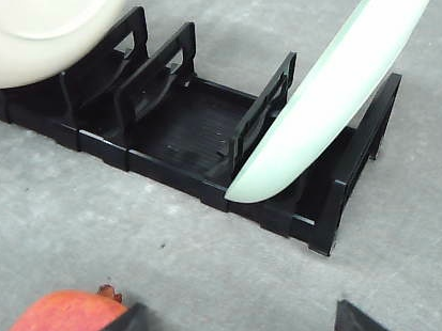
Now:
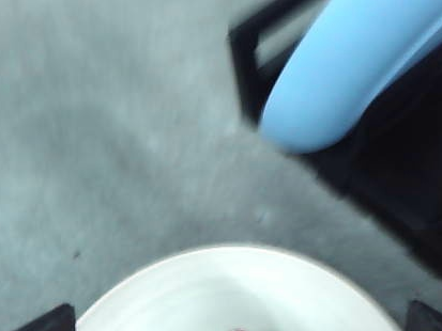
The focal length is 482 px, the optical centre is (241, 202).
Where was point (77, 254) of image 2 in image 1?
out of view
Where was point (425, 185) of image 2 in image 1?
[65, 100]
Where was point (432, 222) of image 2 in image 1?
[65, 115]
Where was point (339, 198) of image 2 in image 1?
[14, 125]
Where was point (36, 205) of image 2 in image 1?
out of view
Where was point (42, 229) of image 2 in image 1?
out of view
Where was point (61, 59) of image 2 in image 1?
out of view
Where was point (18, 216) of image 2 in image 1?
out of view
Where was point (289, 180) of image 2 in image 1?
out of view
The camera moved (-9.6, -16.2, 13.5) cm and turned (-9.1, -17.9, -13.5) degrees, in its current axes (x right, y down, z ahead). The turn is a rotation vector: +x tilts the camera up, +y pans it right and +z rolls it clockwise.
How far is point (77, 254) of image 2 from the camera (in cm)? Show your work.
In image 1: out of view, so can't triangulate
Estimated depth: about 31.2 cm
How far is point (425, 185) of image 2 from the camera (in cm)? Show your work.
In image 1: (65, 100)
Lens distortion: small
With the camera's turn undone = (65, 100) rotated by (9.1, 17.9, 13.5) degrees = (254, 3)
Parallax in y = 3 - 185 = -182 px
Pixels from centre = 3 - 202 = -199 px
Depth = (focal length * move down - pixels from centre * move ahead) / parallax = (482 * (-16.2) - (-199) * 13.5) / (-182) = (-7808.4 - (-2686.5)) / (-182) = -5121.9 / (-182) = 28.1 cm
